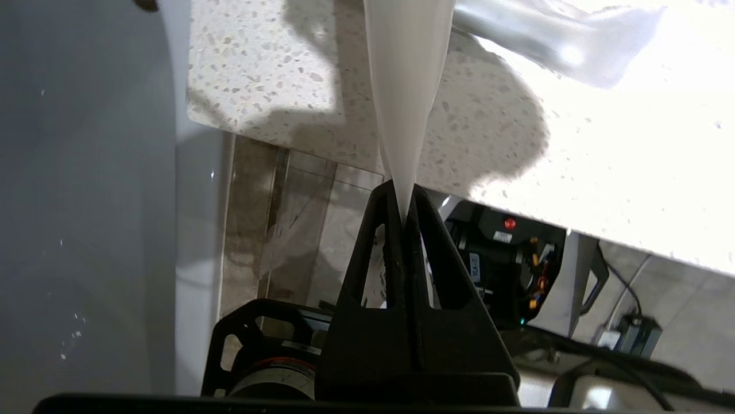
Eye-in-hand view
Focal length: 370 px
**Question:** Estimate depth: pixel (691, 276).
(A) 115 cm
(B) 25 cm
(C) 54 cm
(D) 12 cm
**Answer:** A

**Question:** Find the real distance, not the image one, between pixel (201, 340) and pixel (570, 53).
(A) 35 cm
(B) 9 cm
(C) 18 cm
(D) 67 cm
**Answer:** D

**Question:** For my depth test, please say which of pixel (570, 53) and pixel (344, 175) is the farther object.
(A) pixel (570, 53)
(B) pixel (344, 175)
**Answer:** B

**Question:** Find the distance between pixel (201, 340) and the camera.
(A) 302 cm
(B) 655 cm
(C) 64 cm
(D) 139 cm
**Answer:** C

